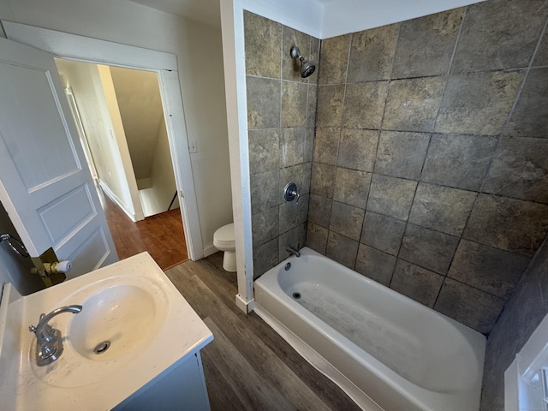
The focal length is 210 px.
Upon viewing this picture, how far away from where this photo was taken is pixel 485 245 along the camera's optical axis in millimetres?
1183

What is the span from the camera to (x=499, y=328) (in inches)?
44.7

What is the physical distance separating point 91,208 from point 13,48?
936 millimetres

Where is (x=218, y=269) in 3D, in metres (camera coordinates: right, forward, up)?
(-0.59, 2.25, -0.68)

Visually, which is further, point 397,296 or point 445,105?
point 397,296

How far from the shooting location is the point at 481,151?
110 cm

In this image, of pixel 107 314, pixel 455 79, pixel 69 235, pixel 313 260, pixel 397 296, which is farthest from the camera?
pixel 313 260

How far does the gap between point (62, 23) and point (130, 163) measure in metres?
1.97

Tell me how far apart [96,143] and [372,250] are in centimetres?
491

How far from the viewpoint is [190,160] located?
2.01 meters

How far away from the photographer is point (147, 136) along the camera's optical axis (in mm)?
3354

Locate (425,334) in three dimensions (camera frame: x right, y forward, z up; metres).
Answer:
(1.05, 1.48, -0.90)

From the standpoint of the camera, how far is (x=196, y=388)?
0.80 metres

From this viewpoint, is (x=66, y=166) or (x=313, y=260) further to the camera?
(x=313, y=260)

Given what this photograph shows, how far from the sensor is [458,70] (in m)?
1.08

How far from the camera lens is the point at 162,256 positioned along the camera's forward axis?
96.7 inches

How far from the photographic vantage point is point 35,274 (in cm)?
121

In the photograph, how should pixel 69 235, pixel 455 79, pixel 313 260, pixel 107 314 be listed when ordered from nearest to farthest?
pixel 107 314 < pixel 455 79 < pixel 69 235 < pixel 313 260

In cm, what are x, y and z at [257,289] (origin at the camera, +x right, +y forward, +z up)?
(-13, 170, -68)

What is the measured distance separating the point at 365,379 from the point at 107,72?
368cm

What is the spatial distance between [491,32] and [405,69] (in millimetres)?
347

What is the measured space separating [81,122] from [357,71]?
5249 millimetres

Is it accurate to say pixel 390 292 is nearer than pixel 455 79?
No
